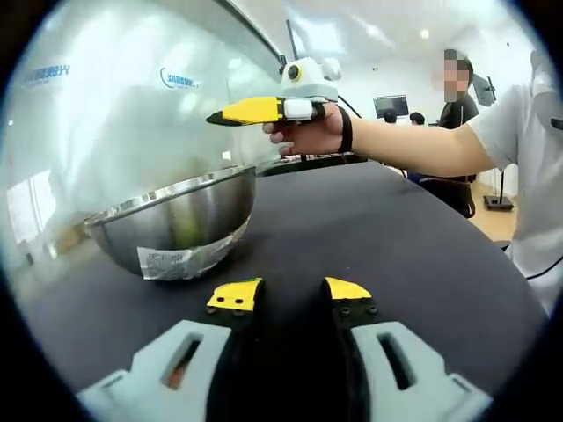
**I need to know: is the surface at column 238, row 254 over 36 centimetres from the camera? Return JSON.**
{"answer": false}

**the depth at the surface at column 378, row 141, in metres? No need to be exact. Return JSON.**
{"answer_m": 0.28}

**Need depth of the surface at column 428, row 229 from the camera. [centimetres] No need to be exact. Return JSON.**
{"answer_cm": 17}

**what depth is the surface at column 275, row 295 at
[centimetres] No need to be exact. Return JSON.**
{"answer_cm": 14}

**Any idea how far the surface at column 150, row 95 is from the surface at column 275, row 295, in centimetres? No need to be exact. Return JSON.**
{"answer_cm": 80}

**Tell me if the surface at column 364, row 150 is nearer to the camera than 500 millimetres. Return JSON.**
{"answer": true}

